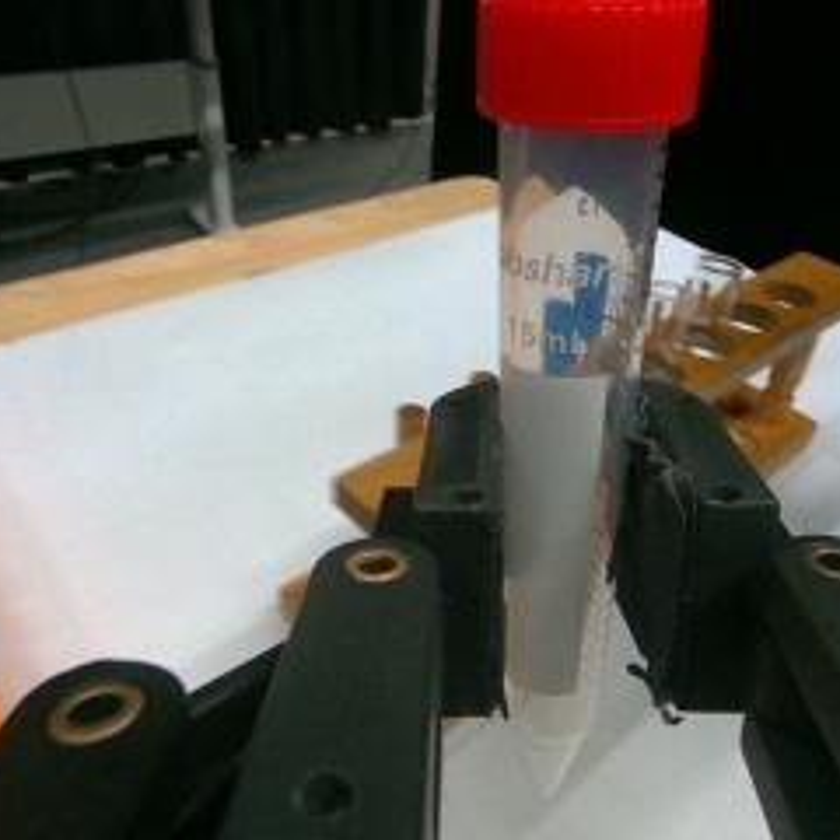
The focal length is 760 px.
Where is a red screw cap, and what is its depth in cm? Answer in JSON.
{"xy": [589, 61], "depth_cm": 6.0}
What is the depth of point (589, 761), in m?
0.22
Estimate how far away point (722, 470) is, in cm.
8.0
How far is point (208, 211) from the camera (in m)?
1.84
